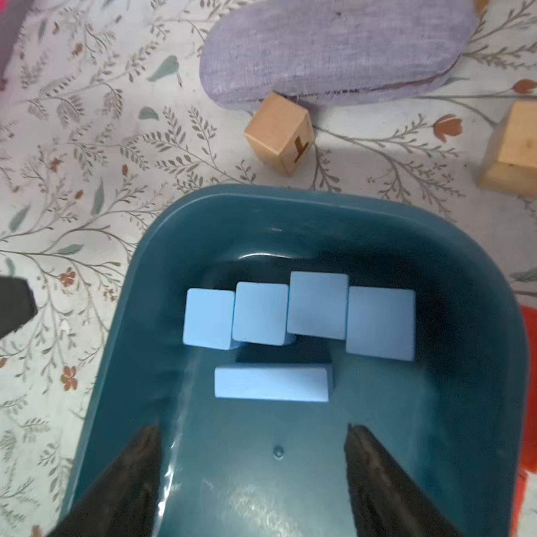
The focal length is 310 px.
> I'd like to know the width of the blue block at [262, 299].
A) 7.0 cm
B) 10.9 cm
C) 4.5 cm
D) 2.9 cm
D)
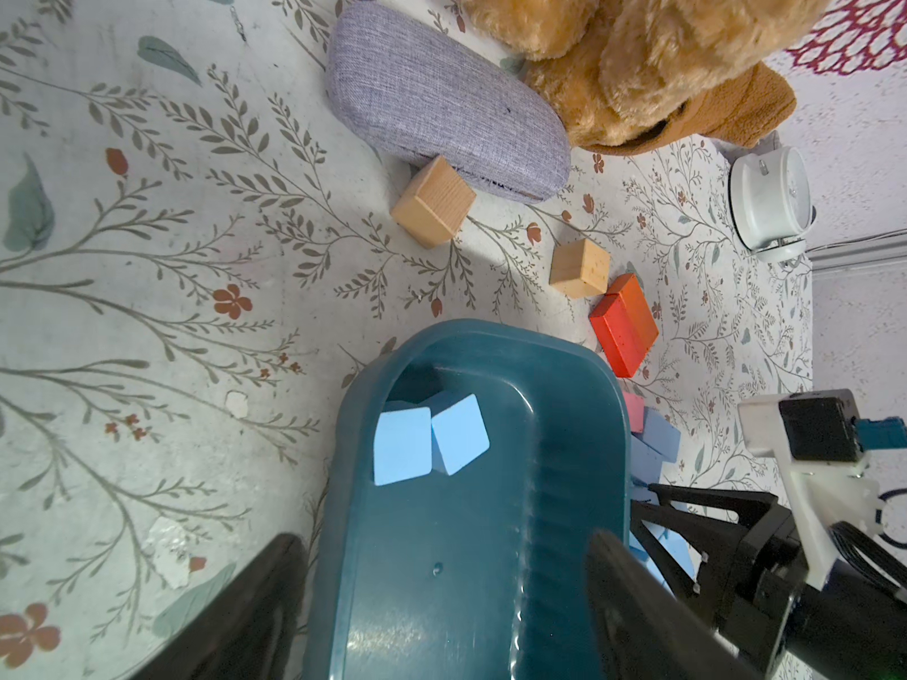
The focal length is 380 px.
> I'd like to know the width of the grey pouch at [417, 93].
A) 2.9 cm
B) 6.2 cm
B)
